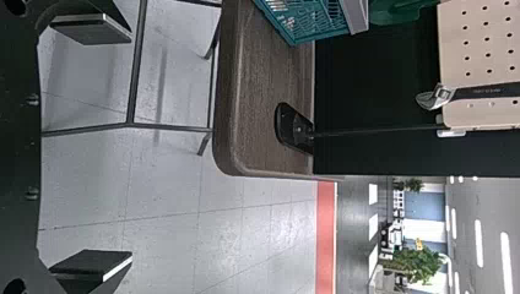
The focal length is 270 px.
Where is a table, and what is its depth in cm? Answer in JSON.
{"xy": [264, 92], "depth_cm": 42.0}
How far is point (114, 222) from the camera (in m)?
0.903
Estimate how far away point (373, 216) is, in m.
4.305
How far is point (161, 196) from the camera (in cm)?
107.1
